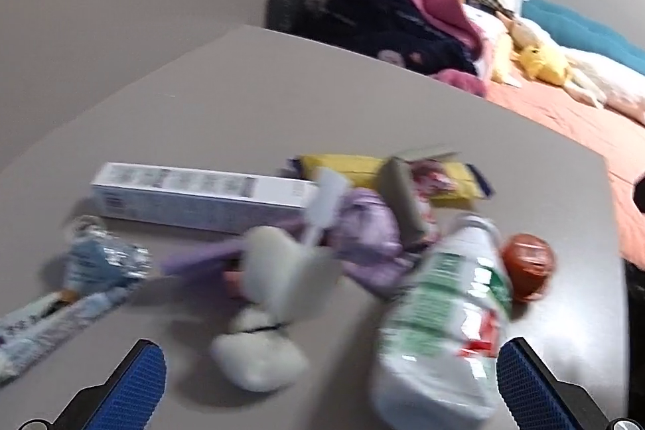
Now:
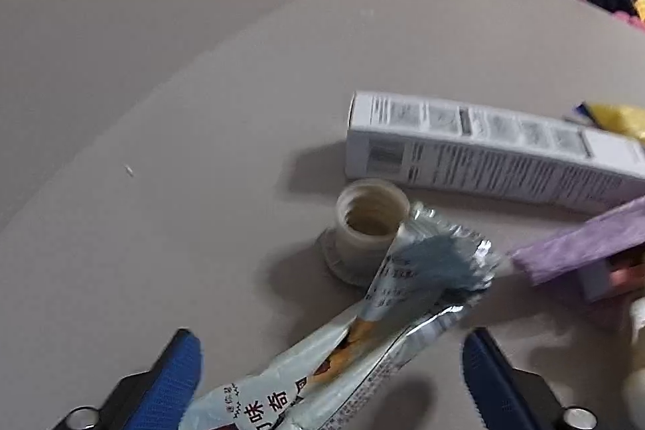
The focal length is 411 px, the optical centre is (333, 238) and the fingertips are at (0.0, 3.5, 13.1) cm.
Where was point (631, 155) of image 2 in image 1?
[294, 192]
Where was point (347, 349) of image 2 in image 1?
[57, 303]
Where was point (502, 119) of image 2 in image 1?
[192, 175]
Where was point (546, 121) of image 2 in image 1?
[230, 173]
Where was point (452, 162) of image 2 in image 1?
[150, 204]
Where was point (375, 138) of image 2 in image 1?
[104, 190]
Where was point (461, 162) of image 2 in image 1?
[155, 204]
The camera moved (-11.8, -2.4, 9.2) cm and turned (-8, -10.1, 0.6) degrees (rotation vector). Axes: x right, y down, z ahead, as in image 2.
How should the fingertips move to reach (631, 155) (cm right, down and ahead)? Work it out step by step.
Match in image 1: (294, 192)
Lens distortion: too large to triangulate
Depth: about 14.9 cm
Right of the camera: about 13.7 cm
Down from the camera: about -3.8 cm
Offset = (right, down, depth) - fingertips = (13.7, -3.8, 14.9) - (0.0, 3.5, 13.1) = (13.7, -7.3, 1.8) cm
Between the fingers? no
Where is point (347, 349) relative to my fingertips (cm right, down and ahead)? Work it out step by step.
Match in image 1: (57, 303)
Lens distortion: too large to triangulate
Depth: about 11.7 cm
Right of the camera = (x - centre x) * depth / focal length = (347 - 333) * 11.7 / 411 = 0.4 cm
Down from the camera = (y - centre y) * depth / focal length = (349 - 238) * 11.7 / 411 = 3.2 cm
Offset = (right, down, depth) - fingertips = (0.4, 3.2, 11.7) - (0.0, 3.5, 13.1) = (0.4, -0.3, -1.4) cm
Between the fingers? yes
